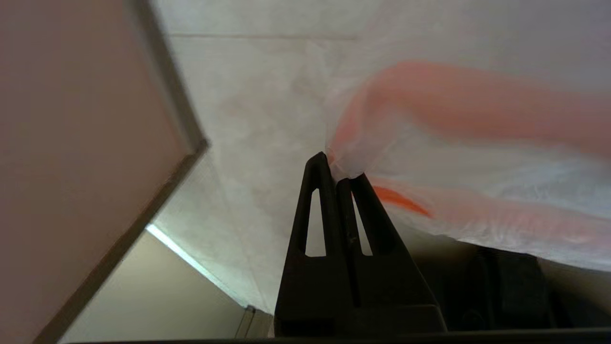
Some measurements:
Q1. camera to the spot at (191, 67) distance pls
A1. Its depth is about 444 mm.

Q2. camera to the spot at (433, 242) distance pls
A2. Its depth is about 548 mm.

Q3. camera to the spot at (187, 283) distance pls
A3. Its depth is about 859 mm.

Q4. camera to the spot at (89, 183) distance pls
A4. Its depth is about 354 mm.

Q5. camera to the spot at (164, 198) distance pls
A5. Its depth is about 459 mm.

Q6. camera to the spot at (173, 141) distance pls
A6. Its depth is about 483 mm.

